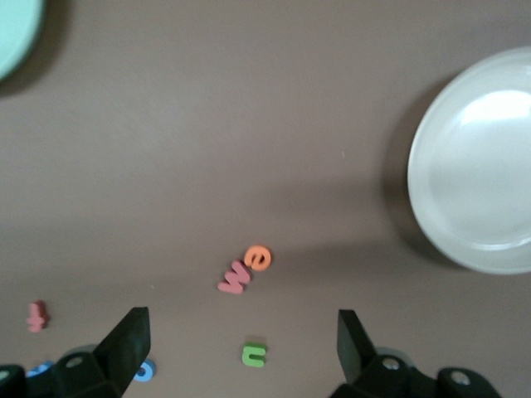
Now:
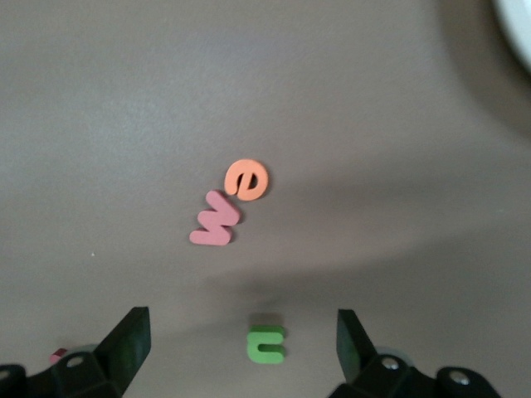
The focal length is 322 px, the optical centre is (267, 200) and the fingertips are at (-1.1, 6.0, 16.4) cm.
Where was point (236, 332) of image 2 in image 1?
[235, 345]
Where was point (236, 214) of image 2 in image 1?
[248, 276]
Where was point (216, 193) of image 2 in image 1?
[238, 262]
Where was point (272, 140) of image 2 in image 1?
[276, 236]
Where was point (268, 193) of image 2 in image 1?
[270, 266]
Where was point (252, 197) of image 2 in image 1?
[260, 269]
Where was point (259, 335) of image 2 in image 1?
[250, 348]
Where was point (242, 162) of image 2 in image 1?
[256, 246]
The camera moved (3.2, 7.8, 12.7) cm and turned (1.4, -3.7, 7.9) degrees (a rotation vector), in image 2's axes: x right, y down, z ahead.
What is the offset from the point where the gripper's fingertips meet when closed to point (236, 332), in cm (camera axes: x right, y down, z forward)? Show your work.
Match in image 1: (235, 345)
Lens distortion: small
Without the rotation = (235, 345) rotated by (-1.4, 3.7, -7.9) degrees = (277, 356)
Shift in x = 277 - 236 = 41 px
Pixels from centre = 277 - 267 = 10 px
Depth = (focal length * move right - pixels from centre * move ahead) / shift = (322 * 3.2 - 10 * 12.7) / 41 = (1030.4 - 127) / 41 = 903.4 / 41 = 22.0 cm
Right of the camera = (x - centre x) * depth / focal length = (236 - 267) * 22.0 / 322 = -2.1 cm
Down from the camera = (y - centre y) * depth / focal length = (332 - 200) * 22.0 / 322 = 9.0 cm
From the fingertips = (right, down, depth) - fingertips = (-2.1, 9.0, 22.0) - (-1.1, 6.0, 16.4) = (-1.0, 3.0, 5.6) cm
Is that point where the fingertips would close? no
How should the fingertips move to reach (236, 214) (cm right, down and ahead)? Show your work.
Match in image 1: (248, 276)
Lens distortion: small
Without the rotation = (248, 276) rotated by (-1.4, 3.7, -7.9) degrees = (280, 285)
Shift in y = 285 - 214 = 71 px
Pixels from centre = 285 - 200 = 85 px
Depth = (focal length * move down - pixels from centre * move ahead) / shift = (322 * 7.8 - 85 * 12.7) / 71 = (2511.6 - 1079.5) / 71 = 1432.1 / 71 = 20.2 cm
Right of the camera = (x - centre x) * depth / focal length = (236 - 267) * 20.2 / 322 = -1.9 cm
Down from the camera = (y - centre y) * depth / focal length = (214 - 200) * 20.2 / 322 = 0.9 cm
From the fingertips = (right, down, depth) - fingertips = (-1.9, 0.9, 20.2) - (-1.1, 6.0, 16.4) = (-0.8, -5.1, 3.8) cm
Is that point where the fingertips would close? no
